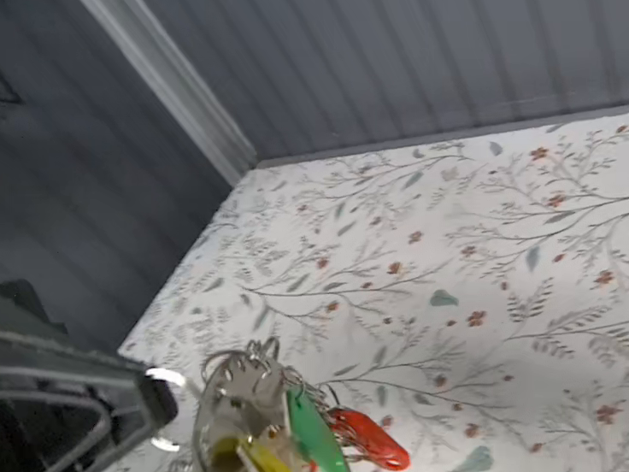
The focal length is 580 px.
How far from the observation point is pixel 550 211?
50.0 centimetres

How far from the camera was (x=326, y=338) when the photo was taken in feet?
1.851

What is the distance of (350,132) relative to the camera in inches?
33.08

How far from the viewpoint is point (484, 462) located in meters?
0.371

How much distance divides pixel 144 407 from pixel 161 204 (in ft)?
2.622

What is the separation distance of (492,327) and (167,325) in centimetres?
45.3

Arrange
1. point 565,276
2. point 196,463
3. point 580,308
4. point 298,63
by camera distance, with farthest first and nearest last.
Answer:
point 298,63 > point 565,276 > point 580,308 > point 196,463

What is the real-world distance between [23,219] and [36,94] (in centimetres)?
14.8

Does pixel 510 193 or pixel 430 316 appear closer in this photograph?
pixel 430 316

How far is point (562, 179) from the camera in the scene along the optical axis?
0.518 metres

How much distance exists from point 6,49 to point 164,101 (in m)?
0.200

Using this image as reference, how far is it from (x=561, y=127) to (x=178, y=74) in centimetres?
58.0

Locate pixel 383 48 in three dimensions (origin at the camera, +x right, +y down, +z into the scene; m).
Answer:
(0.087, -0.200, 0.705)

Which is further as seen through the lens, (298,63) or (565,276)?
(298,63)

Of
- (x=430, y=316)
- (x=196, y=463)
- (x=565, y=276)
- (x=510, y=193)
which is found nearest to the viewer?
(x=196, y=463)

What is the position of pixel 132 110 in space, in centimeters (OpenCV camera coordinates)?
(-24.4, -15.6, 91.5)

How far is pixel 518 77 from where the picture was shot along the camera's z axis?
62.3cm

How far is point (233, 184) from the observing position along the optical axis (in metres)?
1.016

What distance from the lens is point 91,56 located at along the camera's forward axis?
0.882 metres

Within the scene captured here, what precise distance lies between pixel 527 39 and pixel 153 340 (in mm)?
544

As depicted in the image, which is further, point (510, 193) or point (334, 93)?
point (334, 93)

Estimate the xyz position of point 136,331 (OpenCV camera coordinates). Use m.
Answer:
(-0.225, 0.123, 0.802)

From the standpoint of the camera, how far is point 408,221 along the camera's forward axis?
0.618 m
